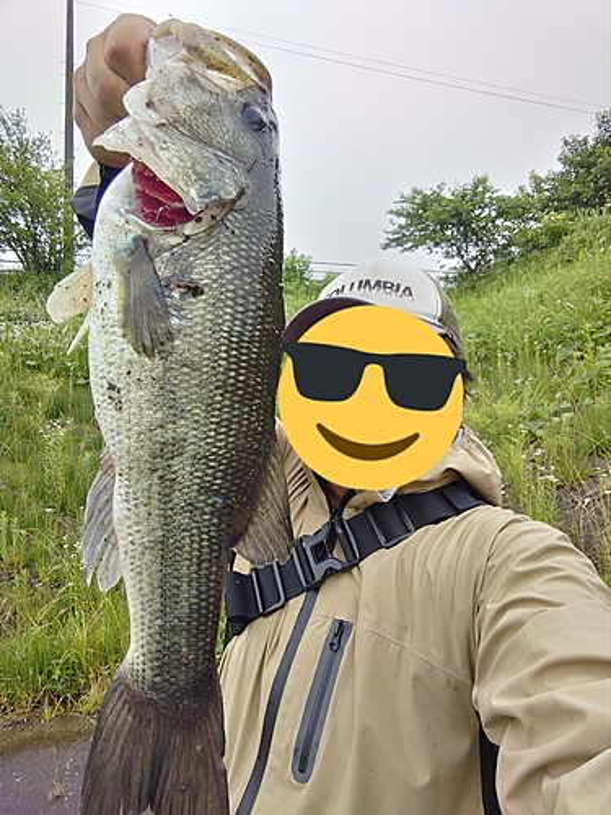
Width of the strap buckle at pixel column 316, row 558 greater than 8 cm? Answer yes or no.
no
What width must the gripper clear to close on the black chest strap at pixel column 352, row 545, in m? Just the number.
0.046
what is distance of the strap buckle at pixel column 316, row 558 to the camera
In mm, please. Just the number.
871
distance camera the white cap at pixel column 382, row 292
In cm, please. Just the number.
97.2
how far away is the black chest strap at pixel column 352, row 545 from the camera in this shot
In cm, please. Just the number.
86.1
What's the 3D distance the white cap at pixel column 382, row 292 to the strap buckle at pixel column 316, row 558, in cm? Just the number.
29.1
